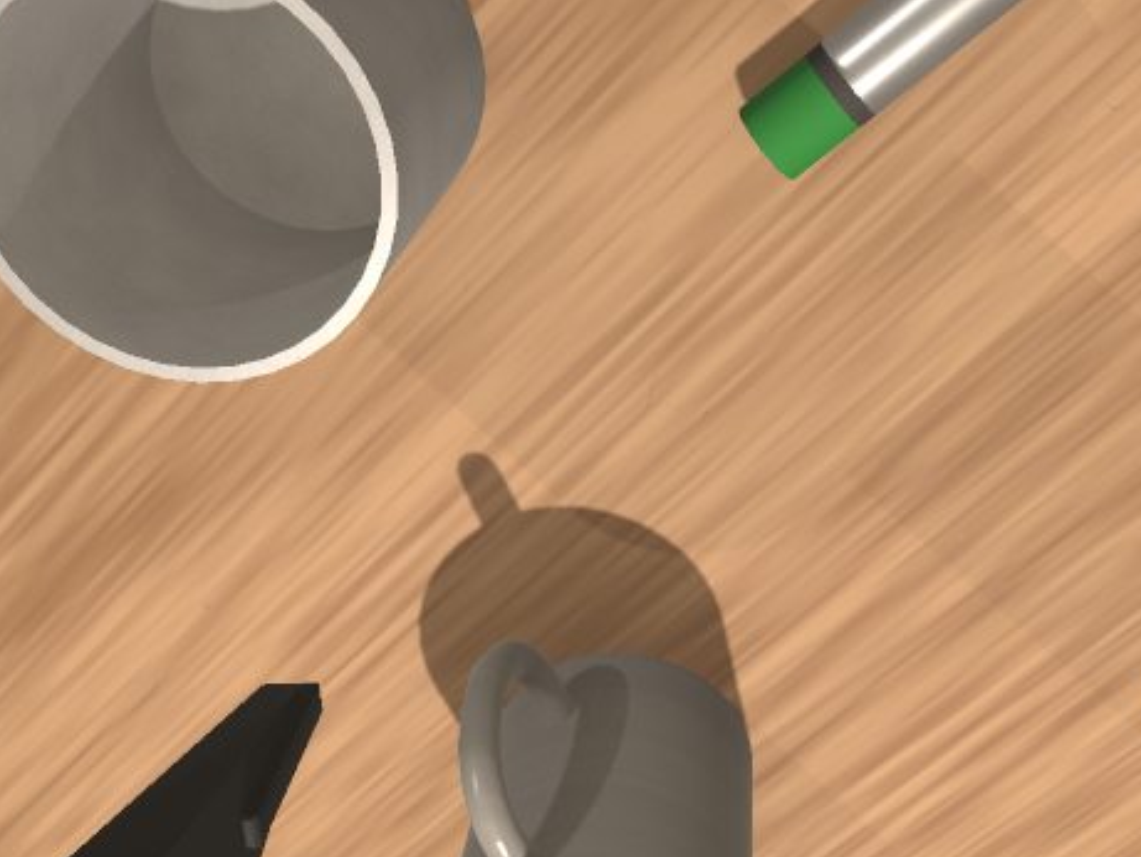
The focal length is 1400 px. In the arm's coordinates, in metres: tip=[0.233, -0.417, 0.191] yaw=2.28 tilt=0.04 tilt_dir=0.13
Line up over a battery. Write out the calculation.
Battery: pixel (889, 45)
Going straight down, the gripper lands at: (744, 205)
Gap right in the image ≈ 0.033 m
Gap up in the image ≈ 0.042 m
Image right, in the arm's axes = (cos(yaw), sin(yaw)) = (cos(2.28), sin(2.28)) = (-0.651, 0.759)
Image up, in the arm's axes = (-sin(yaw), cos(yaw)) = (-0.759, -0.651)
Move = gap right × image right + gap up × image up = 0.033 × (-0.651, 0.759) + 0.042 × (-0.759, -0.651) = (-0.053, -0.002) m
Goal = tip + move = (0.233, -0.417) + (-0.053, -0.002) = (0.180, -0.419) m
Distance to move = √((-0.053)² + (-0.002)²) = 0.053 m
Lined up before moving (within 0.02 m)? 0.053 ≥ 0.02, so no
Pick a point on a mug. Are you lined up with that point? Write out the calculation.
Mug: pixel (221, 112)
Going straight down, the gripper lands at: (744, 205)
Gap right in the image ≈ -0.126 m
Gap up in the image ≈ 0.025 m
Image right, in the arm's axes = (cos(yaw), sin(yaw)) = (cos(2.28), sin(2.28)) = (-0.651, 0.759)
Image up, in the arm's axes = (-sin(yaw), cos(yaw)) = (-0.759, -0.651)
Move = gap right × image right + gap up × image up = -0.126 × (-0.651, 0.759) + 0.025 × (-0.759, -0.651) = (0.063, -0.112) m
Goal = tip + move = (0.233, -0.417) + (0.063, -0.112) = (0.296, -0.529) m
Distance to move = √(0.063² + (-0.112)²) = 0.129 m
Lined up (within 0.02 m)? 0.129 ≥ 0.02, so no
